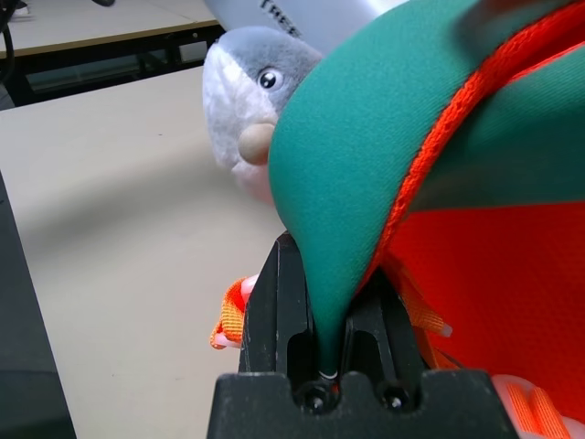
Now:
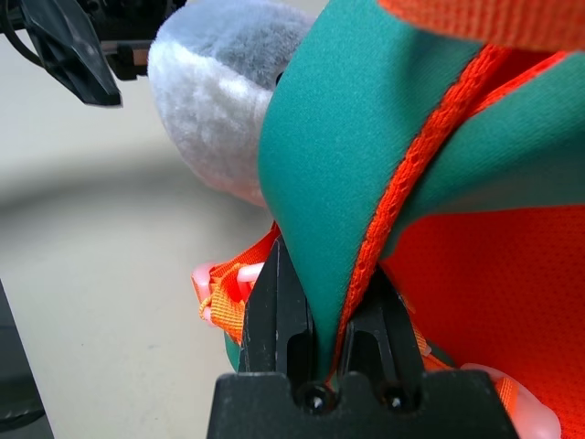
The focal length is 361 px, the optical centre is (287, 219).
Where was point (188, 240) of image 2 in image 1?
[208, 282]
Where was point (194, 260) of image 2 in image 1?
[213, 301]
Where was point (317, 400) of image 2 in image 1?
on the gripper
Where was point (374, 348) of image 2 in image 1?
on the gripper
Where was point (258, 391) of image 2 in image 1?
on the gripper
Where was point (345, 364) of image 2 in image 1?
on the gripper
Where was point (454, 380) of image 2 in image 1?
on the gripper
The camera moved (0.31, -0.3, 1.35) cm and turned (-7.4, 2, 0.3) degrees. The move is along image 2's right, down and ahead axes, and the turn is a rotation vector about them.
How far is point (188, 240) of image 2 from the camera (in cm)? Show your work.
Same point in image 1: (208, 282)
Lens distortion: small
Without the rotation = (208, 282) rotated by (7.4, -2, -0.3) degrees = (196, 236)
Disparity in x = 196 - 188 = 8 px, too small to triangulate
Depth ≈ 31.2 cm
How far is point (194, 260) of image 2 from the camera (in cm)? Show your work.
Same point in image 1: (213, 301)
Lens distortion: small
Without the rotation = (213, 301) rotated by (7.4, -2, -0.3) degrees = (202, 254)
Disparity in x = 202 - 194 = 8 px, too small to triangulate
Depth ≈ 29.7 cm
